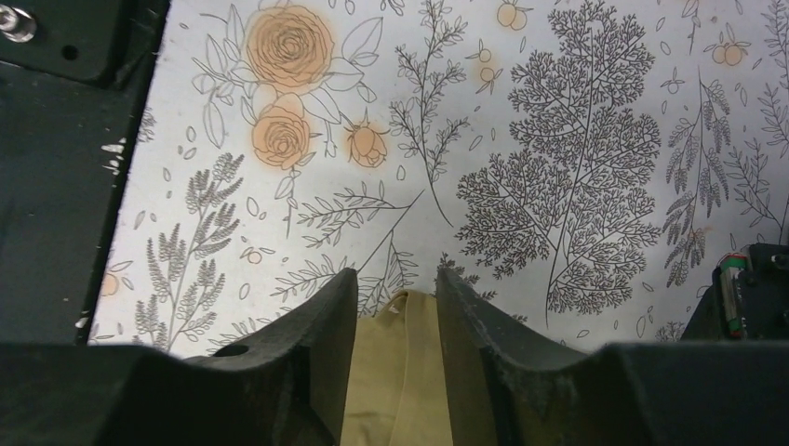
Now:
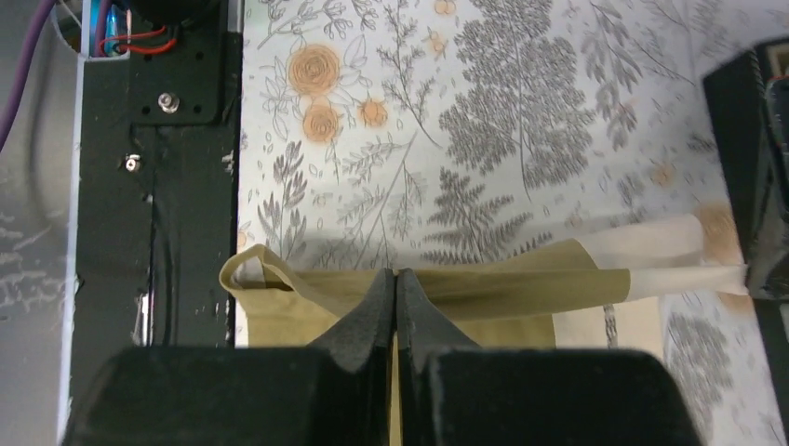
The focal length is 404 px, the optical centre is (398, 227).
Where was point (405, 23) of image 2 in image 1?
[448, 22]
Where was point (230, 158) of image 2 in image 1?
[117, 150]
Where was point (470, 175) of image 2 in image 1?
[479, 274]
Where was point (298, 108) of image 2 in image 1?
[250, 102]
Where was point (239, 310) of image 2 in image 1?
hidden
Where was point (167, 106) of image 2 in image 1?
[10, 30]
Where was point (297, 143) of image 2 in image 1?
[236, 158]
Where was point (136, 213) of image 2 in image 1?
out of view
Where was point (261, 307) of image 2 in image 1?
hidden
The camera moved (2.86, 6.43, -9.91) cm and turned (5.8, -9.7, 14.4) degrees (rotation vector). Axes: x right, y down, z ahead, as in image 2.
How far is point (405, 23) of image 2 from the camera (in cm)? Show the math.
In image 1: (448, 22)
Lens distortion: small
Without the rotation = (448, 22) rotated by (-5.8, 9.7, -14.4) degrees = (468, 52)
Parallax in x = 468 - 405 = 63 px
Pixels from centre = 468 - 398 = 70 px
Depth = (focal length * move right - pixels from centre * move ahead) / parallax = (404 * 2.86 - 70 * (-9.91)) / 63 = (1155.44 - (-693.7)) / 63 = 1849.14 / 63 = 29.4 cm
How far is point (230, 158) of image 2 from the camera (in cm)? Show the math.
In image 1: (117, 150)
Lens distortion: small
Without the rotation = (117, 150) rotated by (-5.8, 9.7, -14.4) degrees = (205, 253)
Parallax in y = 253 - 158 = 95 px
Pixels from centre = 253 - 227 = 26 px
Depth = (focal length * move down - pixels from centre * move ahead) / parallax = (404 * 6.43 - 26 * (-9.91)) / 95 = (2597.72 - (-257.66)) / 95 = 2855.38 / 95 = 30.1 cm
